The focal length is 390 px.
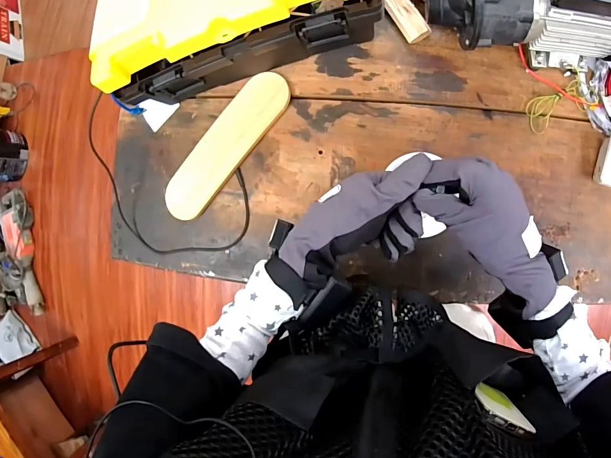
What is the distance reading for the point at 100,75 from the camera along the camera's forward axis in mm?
443

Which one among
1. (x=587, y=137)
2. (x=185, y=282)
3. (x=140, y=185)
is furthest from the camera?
(x=185, y=282)

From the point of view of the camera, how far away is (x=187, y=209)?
0.64 meters

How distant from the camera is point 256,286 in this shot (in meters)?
0.39

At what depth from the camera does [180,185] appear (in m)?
0.64

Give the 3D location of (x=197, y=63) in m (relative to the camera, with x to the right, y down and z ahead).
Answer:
(-0.152, -0.219, 0.482)

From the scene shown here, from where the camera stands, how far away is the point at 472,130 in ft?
1.81

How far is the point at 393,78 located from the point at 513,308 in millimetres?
396

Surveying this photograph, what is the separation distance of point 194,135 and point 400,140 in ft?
1.13

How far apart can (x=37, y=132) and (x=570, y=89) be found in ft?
7.30

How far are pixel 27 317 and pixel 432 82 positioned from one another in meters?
2.27

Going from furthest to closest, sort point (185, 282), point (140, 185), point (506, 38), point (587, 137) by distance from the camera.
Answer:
1. point (185, 282)
2. point (140, 185)
3. point (587, 137)
4. point (506, 38)

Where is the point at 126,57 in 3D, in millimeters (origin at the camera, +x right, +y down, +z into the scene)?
(-236, -210, 429)

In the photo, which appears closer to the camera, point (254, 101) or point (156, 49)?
point (156, 49)

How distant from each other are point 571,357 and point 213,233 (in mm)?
550

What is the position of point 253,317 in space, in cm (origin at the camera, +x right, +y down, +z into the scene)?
(-5.1, 8.7, 37.7)

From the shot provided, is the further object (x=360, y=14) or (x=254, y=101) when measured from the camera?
(x=254, y=101)

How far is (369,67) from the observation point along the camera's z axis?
1.882 ft

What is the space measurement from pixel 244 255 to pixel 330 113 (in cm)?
26.8

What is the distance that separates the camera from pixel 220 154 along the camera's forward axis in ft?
2.04

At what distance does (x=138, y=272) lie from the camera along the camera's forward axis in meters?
1.60

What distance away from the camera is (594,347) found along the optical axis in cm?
31.0
